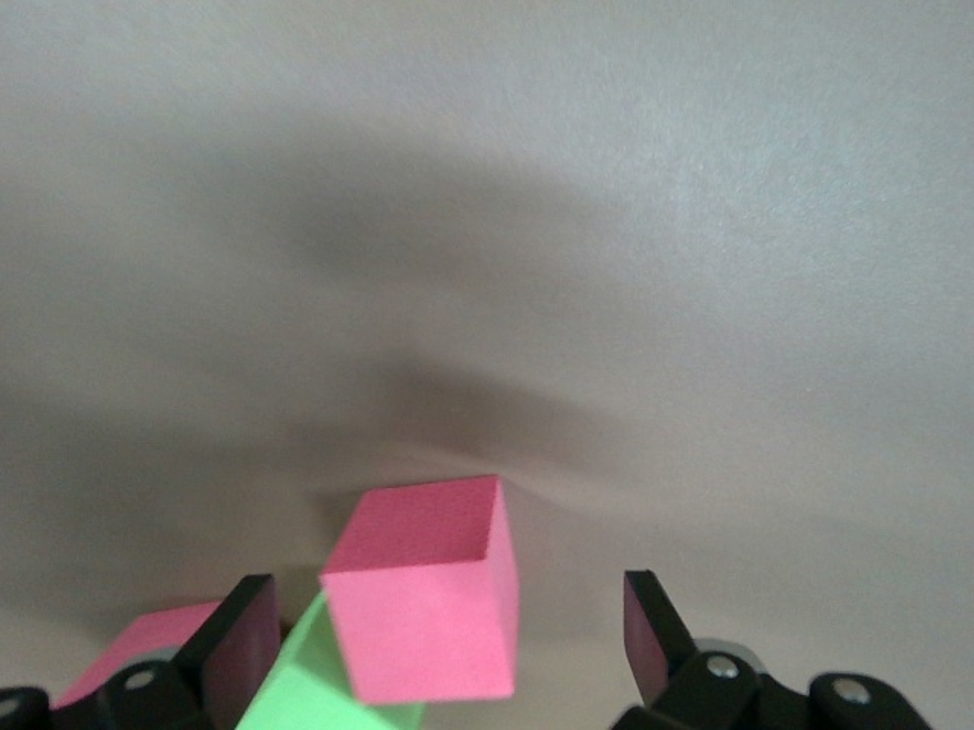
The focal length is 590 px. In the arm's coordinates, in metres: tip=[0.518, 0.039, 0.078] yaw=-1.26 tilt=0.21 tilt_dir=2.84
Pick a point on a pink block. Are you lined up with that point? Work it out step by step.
Pink block: pixel (420, 571)
Spot straight below the gripper: (487, 454)
Error right in the picture ≈ -0.016 m
Error up in the picture ≈ -0.016 m
Picture right, in the arm's axes = (cos(yaw), sin(yaw)) = (cos(-1.26), sin(-1.26)) = (0.306, -0.952)
Picture up, in the arm's axes = (-sin(yaw), cos(yaw)) = (0.952, 0.306)
Move = error right * picture right + error up * picture up = -0.016 * (0.306, -0.952) + (-0.016) * (0.952, 0.306) = (-0.020, 0.010) m
Target = tip + move = (0.518, 0.039) + (-0.020, 0.010) = (0.498, 0.049) m
Distance to move = sqrt((-0.020)^2 + 0.010^2) = 0.022 m
Lined up (within 0.02 m)? 0.022 >= 0.02, so no
